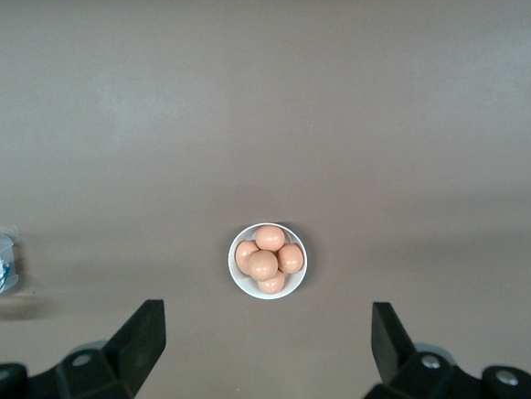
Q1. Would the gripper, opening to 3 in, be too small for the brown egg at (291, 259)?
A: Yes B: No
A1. B

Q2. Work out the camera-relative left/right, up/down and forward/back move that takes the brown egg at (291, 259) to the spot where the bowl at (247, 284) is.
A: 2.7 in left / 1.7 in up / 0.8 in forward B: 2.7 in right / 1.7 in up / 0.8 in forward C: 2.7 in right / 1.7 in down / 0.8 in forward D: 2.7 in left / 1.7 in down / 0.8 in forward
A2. D

